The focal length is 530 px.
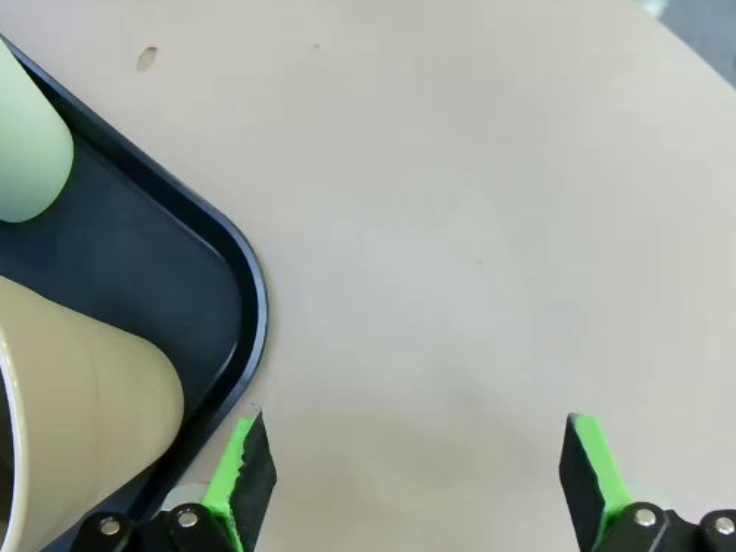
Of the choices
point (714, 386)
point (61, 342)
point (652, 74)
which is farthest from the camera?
point (652, 74)

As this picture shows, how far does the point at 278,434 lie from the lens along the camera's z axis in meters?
0.241

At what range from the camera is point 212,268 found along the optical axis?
0.248 metres

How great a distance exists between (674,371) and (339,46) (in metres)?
0.258

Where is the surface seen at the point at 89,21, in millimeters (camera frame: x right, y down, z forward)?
(-174, -155, 272)

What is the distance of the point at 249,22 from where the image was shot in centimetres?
27.6

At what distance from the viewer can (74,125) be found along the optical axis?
0.836 ft

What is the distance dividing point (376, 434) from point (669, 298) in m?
0.176

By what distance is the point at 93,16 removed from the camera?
0.893 ft

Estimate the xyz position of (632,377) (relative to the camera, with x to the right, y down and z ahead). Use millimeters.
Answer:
(139, 54, 255)

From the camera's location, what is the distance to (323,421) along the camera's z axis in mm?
243

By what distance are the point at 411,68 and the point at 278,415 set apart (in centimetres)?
19.3

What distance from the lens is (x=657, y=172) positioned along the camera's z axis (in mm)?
275

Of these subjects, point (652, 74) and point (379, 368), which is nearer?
point (379, 368)

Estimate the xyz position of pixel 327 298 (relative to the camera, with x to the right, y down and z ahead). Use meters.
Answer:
(-0.019, 0.010, 0.253)

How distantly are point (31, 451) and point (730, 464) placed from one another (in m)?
0.333

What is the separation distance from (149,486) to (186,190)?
0.142m

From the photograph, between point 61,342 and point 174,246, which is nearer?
point 61,342

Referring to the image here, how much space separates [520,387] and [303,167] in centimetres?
15.3

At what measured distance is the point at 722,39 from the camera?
41.85 inches

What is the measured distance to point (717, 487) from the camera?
24.7cm

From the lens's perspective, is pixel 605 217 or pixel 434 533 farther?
pixel 605 217

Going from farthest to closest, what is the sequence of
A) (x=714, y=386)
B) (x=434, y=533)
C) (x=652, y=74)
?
(x=652, y=74)
(x=714, y=386)
(x=434, y=533)
